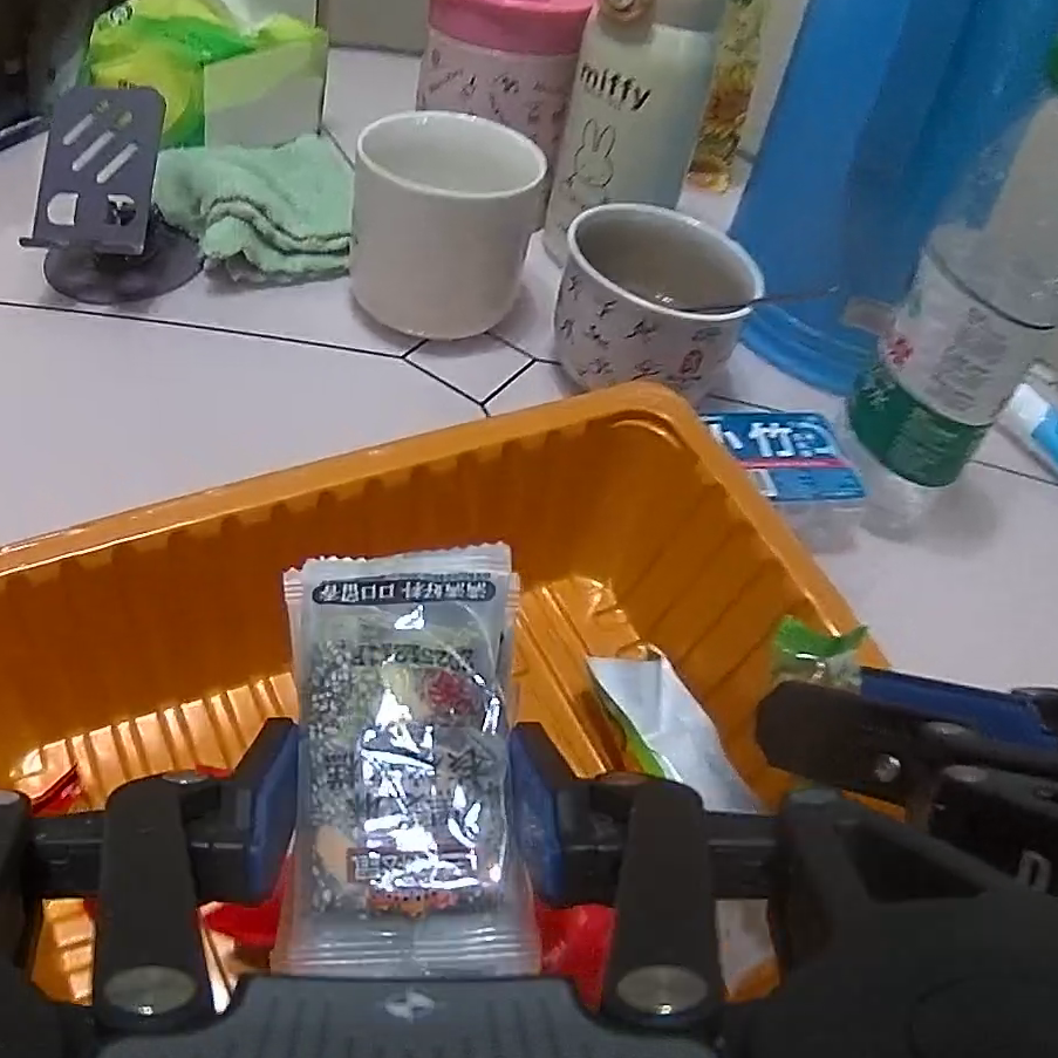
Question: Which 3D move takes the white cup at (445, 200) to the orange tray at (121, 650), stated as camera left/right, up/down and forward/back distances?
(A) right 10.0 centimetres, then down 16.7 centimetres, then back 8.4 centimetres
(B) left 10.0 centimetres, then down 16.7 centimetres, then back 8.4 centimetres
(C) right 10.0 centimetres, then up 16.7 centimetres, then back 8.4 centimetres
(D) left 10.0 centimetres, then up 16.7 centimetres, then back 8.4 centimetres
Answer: (B) left 10.0 centimetres, then down 16.7 centimetres, then back 8.4 centimetres

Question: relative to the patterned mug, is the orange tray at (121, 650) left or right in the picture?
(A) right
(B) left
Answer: (B) left

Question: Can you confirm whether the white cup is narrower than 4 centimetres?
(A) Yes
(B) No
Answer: (B) No

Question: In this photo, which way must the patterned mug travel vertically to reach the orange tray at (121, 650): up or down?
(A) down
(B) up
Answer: (A) down

